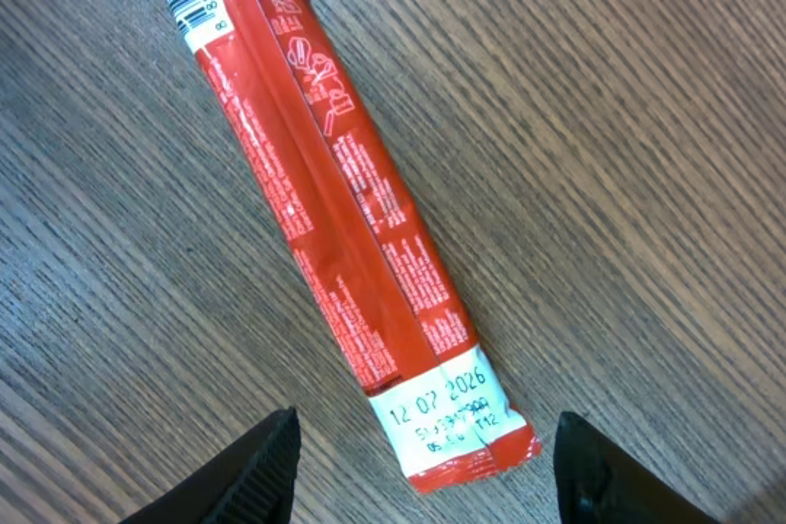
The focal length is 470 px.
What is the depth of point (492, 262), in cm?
11.7
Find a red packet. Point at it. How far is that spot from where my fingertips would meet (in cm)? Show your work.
Where the fingertips would meet: at (425, 434), depth ≈ 9.5 cm
Red packet: at (462, 437), depth ≈ 11.2 cm
Ahead = object depth - fingertip depth = 11.2 - 9.5 = 1.7 cm
Right of the fingertips ≈ 0.9 cm
Down from the fingertips ≈ 0.7 cm
Total distance = sqrt(ahead^2 + right^2 + down^2) = sqrt(1.7^2 + 0.9^2 + 0.7^2) = 2.0 cm
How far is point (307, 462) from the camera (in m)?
0.119
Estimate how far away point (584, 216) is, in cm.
11.7
